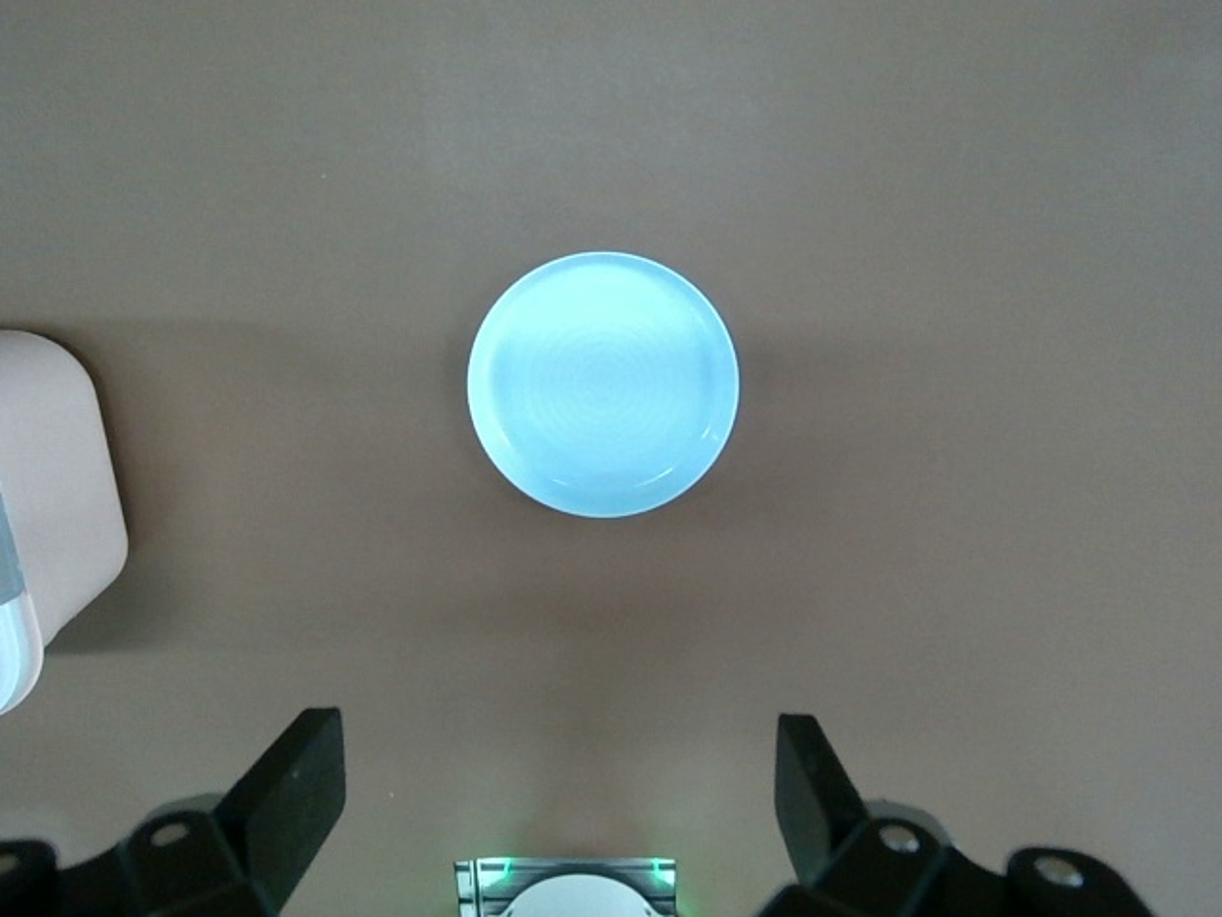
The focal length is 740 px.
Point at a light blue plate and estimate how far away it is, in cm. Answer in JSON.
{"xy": [606, 383], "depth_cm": 51.7}
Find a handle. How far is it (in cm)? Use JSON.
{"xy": [50, 516], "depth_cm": 44.3}
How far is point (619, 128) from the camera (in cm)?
46.9
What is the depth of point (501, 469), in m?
0.52
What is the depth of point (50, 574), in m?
0.44
